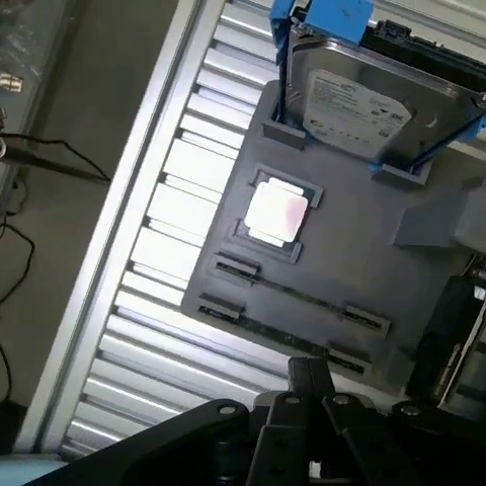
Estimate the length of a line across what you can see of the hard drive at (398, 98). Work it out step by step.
Real size: about 9.8 cm
Opposite edges: (288, 55), (465, 125)
Size in pixels = sqrt((465 - 288)^2 + (125 - 55)^2) = 190 px
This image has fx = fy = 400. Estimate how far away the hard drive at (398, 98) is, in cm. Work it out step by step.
Distance = focal length * real size / size in pixels = 400 * 9.8 / 190 = 20.6 cm
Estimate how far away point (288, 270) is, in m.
0.326
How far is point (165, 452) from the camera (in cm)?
8.3
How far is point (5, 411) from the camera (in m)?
1.250
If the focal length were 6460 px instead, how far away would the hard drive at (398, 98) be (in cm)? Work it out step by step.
Distance = focal length * real size / size in pixels = 6460 * 9.8 / 190 = 333.2 cm
